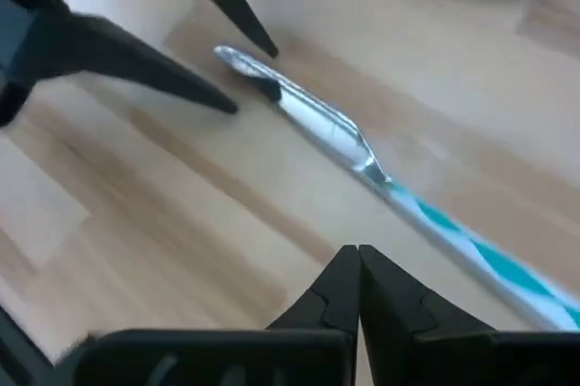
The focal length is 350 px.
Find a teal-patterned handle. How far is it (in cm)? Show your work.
Position in the image: (530, 292)
Opposite edges: (484, 281), (503, 252)
Size in pixels = √((503 − 484)² + (281 − 252)²) = 35 px
Actual size ≈ 1.3 cm
Depth = focal length × actual size / size in pixels = 350 × 1.3 / 35 = 13.0 cm
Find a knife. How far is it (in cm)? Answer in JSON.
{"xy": [546, 305], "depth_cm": 12.5}
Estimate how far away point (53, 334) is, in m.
0.151
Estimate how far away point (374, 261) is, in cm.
9.1
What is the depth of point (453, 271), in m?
0.134
